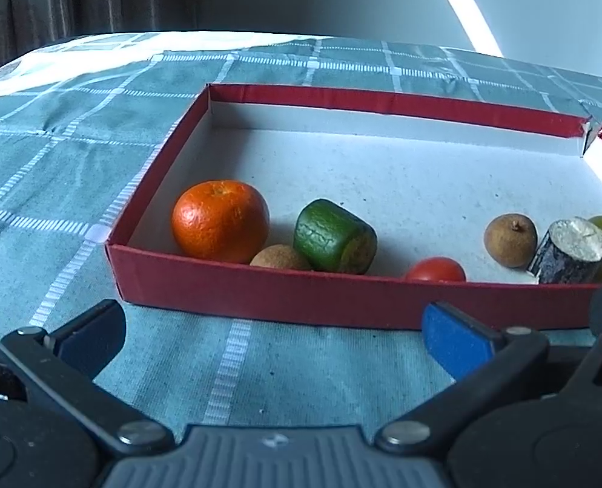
Looking at this photo, what's the depth of the red cherry tomato near column 435, row 268? A rough figure will do.

18 cm

Less than 30 cm between the lens and the spot at column 46, row 100?

no

Estimate the camera's range to the dark cut stub near column 568, row 249. A rough figure will do.

18 cm

Please give distance of the shallow red tray near column 263, row 291 from the spot at column 132, row 185. A rough figure will do.

14 cm

What's the camera depth reading for the spot at column 340, row 377? A rough figure will do.

17 cm

what depth is the brown longan near column 279, row 259 at
A rough figure will do.

18 cm

Depth estimate for the spot at column 522, row 71, please. A rough figure will do.

53 cm

